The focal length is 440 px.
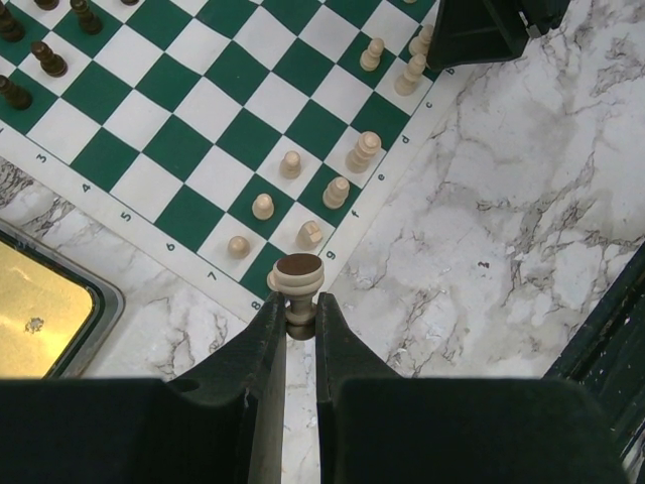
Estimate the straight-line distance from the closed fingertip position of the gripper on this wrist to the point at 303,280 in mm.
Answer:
19

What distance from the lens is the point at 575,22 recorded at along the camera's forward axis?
387mm

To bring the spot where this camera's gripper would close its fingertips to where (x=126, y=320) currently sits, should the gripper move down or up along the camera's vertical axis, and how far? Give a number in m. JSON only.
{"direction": "down", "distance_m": 0.034}

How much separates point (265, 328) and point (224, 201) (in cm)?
22.7

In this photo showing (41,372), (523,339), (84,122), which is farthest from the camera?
(523,339)

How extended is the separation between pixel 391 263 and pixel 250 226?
110mm

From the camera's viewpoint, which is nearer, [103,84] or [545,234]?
[103,84]

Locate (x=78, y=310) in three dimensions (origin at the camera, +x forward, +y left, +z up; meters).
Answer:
(0.296, 0.167, -0.046)

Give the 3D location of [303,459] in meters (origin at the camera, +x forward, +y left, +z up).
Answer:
(0.304, 0.013, -0.153)

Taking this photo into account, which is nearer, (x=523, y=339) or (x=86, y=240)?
(x=86, y=240)

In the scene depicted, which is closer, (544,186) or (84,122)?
(84,122)

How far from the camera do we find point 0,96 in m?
0.312

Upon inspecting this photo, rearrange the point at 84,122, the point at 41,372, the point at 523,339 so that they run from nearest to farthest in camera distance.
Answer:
the point at 41,372
the point at 84,122
the point at 523,339

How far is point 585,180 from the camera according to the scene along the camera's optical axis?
0.365 metres

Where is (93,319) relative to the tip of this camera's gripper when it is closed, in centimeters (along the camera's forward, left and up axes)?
(10.5, 12.7, -2.4)

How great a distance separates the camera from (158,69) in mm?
329

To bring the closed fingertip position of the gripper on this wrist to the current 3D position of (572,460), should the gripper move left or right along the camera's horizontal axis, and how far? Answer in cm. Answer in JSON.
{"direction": "right", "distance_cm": 2.4}

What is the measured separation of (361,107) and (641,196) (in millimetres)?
253

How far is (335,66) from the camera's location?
34.9 cm

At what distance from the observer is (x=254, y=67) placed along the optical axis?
0.339 meters

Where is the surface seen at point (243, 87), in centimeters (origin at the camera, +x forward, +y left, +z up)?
(33.6, 6.1, 11.9)

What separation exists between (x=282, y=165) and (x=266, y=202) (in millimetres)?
35

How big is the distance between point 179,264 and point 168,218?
0.035m

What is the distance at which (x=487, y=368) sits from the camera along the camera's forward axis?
331 mm

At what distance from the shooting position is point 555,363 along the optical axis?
33.9 cm

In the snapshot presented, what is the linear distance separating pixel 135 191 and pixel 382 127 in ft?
0.631

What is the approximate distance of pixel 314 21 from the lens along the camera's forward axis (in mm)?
352
